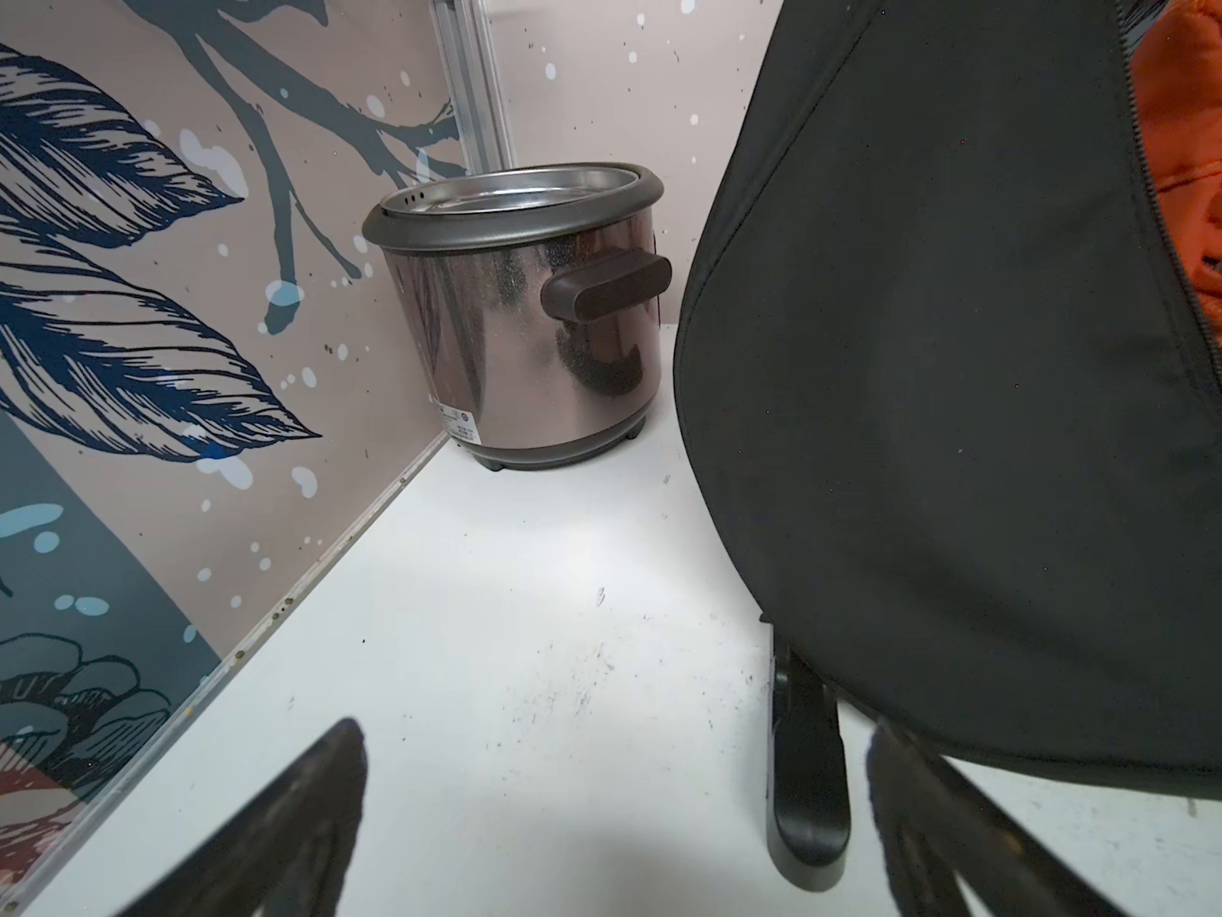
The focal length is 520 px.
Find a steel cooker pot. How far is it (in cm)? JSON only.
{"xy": [531, 272], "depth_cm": 29.7}
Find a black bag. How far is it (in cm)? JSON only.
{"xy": [1020, 529], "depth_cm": 17.3}
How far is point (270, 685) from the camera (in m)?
0.28
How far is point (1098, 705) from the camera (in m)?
0.18
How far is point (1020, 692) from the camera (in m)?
0.19
